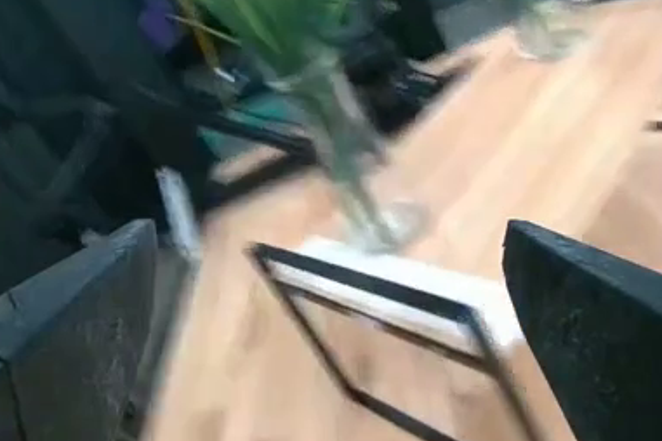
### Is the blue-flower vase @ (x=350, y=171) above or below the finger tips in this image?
above

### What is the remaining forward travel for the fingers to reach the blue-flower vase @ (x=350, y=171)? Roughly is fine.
approx. 0.26 metres

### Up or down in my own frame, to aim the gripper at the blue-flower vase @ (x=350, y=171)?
down

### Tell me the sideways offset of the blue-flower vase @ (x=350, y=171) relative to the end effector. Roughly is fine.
0.03 metres to the right

